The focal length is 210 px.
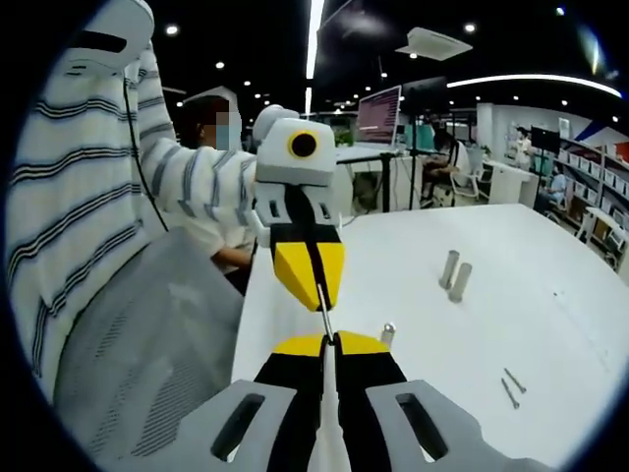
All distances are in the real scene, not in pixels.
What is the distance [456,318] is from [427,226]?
316mm

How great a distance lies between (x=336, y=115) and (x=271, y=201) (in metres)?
5.375

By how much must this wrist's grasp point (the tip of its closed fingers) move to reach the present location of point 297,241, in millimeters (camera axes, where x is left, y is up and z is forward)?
(22, 62, 16)

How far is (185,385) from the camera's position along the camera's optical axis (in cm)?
15.5

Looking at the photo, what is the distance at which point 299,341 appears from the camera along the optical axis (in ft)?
0.305

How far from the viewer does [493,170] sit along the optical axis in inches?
89.85

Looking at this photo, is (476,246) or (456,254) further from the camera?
(476,246)

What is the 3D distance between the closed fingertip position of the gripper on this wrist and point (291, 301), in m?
0.199

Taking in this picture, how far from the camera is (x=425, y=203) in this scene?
2211 millimetres

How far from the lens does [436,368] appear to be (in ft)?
0.610

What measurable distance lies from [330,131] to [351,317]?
23.5cm

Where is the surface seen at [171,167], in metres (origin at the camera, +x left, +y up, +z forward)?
(0.243, 0.117, 0.252)

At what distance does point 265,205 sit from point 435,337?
0.257 metres

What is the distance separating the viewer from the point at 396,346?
0.226 metres

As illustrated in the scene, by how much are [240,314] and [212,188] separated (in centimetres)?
20.3

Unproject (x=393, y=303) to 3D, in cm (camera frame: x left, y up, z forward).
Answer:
(-10.4, -9.4, 29.4)

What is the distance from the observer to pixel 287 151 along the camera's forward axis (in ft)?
0.554

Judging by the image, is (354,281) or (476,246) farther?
(476,246)

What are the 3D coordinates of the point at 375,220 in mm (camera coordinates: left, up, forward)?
(-142, 56, 564)

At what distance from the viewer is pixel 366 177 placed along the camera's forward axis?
203.1 cm

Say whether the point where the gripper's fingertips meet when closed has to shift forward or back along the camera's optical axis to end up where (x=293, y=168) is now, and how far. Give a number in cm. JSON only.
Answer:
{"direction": "forward", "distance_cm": 5.5}

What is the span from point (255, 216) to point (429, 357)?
24.7cm

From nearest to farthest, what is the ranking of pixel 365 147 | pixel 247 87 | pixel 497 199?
pixel 365 147, pixel 497 199, pixel 247 87

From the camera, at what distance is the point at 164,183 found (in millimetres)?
255

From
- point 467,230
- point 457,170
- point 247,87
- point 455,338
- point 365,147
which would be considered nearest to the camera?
point 455,338

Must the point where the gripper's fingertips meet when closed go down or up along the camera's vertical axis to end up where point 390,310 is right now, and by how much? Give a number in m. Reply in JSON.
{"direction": "down", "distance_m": 0.039}

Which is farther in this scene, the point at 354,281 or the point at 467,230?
the point at 467,230
